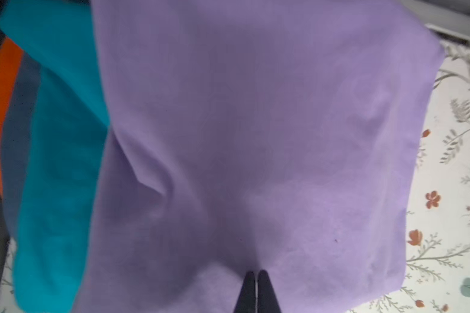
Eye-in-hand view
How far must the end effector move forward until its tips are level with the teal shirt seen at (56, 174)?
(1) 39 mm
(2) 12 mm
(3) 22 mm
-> (1)
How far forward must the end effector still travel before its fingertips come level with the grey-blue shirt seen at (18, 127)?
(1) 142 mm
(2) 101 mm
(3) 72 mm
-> (3)
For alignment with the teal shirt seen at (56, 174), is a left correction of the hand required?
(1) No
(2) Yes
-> (2)
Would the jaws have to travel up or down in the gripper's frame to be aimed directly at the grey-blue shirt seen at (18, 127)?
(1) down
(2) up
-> (2)
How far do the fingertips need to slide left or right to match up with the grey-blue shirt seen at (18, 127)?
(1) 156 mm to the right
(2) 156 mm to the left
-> (2)
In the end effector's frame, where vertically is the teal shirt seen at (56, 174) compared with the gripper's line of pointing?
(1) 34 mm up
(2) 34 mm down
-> (1)
